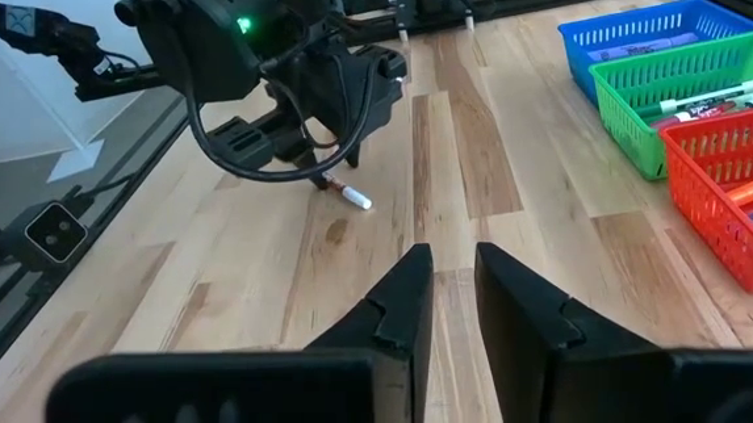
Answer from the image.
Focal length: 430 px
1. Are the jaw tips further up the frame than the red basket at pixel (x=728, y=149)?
no
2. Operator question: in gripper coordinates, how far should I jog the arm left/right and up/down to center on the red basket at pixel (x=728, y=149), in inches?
8.1 to the right, 0.9 down
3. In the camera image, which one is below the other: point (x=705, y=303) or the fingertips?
point (x=705, y=303)
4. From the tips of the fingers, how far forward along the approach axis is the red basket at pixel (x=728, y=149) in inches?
7.5
